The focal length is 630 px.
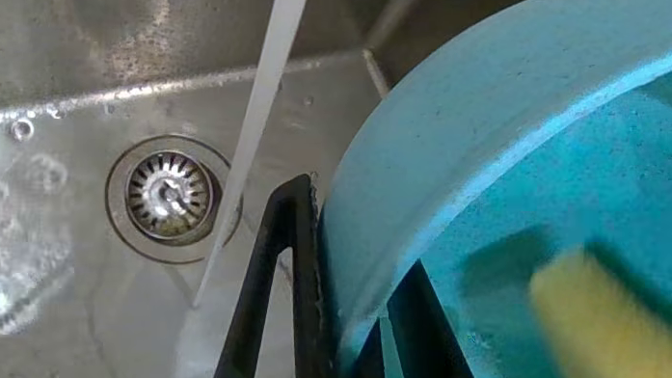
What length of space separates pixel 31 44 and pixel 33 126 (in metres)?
0.084

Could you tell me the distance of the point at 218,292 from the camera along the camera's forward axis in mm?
506

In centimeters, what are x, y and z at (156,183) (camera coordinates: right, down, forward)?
(-15.2, -0.5, 51.7)

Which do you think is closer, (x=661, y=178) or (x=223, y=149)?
(x=661, y=178)

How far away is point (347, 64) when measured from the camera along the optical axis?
2.019ft

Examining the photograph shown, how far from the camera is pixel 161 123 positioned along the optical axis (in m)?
0.537

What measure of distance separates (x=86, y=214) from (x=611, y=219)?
41.6cm

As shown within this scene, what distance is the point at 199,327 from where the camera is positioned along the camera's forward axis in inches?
19.30

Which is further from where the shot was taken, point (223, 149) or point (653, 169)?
point (223, 149)

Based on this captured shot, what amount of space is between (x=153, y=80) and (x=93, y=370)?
0.249m

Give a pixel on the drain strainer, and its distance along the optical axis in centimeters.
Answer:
(168,194), 51.8 centimeters

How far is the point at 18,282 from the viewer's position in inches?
17.76

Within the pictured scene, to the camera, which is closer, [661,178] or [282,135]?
[661,178]

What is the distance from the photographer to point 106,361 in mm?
456

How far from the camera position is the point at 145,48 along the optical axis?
19.50 inches

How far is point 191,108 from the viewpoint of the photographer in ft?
1.811

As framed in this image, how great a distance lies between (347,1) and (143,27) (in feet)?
0.568

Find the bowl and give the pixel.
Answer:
(511,85)

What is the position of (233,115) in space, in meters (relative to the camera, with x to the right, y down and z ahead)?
(-0.093, -0.066, 0.564)
